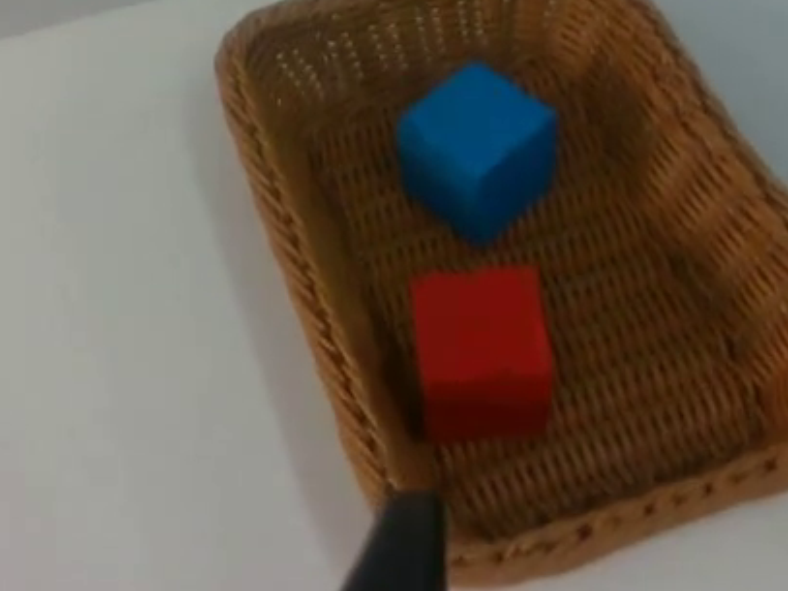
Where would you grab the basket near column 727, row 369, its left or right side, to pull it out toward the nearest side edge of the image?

Right.

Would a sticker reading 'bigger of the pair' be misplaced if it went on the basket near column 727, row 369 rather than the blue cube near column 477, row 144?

No.

